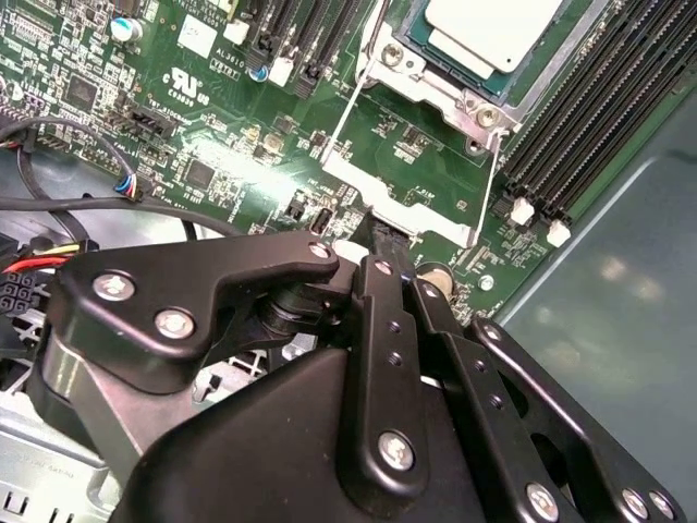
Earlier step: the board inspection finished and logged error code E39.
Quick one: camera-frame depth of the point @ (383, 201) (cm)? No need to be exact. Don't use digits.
Twenty centimetres.
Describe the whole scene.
A black mechanical hand with silver screws fills the lower part of the view, with its fingers pointing towards a green circuit board. The board carries a square metal-topped processor, long dark slots and many small components. Cables lie on the left, and bare grey metal is visible on the right.
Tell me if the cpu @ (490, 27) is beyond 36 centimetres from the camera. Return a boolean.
False
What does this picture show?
A black robotic hand is reaching over a green computer circuit board inside a metal case.
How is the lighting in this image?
It is bright, with a strong glare reflecting off part of the circuit board.
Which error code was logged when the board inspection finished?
The logged error code was E39.
